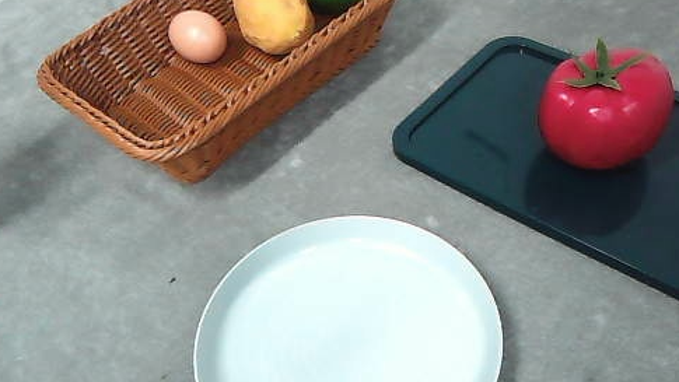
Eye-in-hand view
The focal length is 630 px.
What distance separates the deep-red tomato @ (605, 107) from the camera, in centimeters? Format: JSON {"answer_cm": 39.0}
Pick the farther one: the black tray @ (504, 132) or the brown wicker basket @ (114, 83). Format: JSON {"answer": "brown wicker basket"}
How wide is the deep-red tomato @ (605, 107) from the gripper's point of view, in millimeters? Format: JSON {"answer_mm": 77}
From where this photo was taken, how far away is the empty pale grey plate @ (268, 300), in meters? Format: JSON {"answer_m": 0.422}
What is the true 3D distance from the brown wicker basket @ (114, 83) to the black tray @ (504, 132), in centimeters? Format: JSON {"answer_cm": 34.3}
